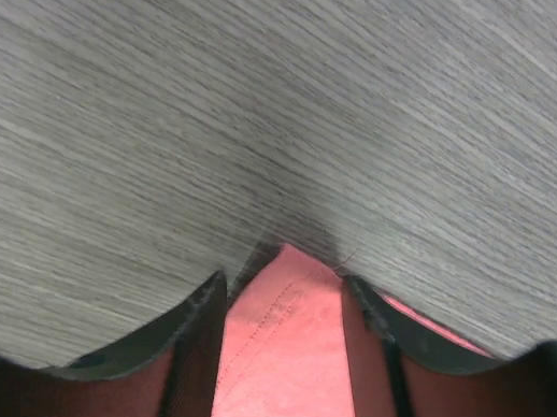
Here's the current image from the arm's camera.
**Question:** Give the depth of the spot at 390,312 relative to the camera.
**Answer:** 0.102 m

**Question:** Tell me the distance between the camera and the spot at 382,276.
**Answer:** 0.164 m

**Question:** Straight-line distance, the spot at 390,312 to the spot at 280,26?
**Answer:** 0.090 m

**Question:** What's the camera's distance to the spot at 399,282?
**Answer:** 0.166 m

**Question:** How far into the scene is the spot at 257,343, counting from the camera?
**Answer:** 0.164 m

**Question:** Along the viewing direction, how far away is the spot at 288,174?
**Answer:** 0.145 m

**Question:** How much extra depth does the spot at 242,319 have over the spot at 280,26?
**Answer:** 0.029 m

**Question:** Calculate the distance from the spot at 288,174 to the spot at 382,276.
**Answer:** 0.057 m

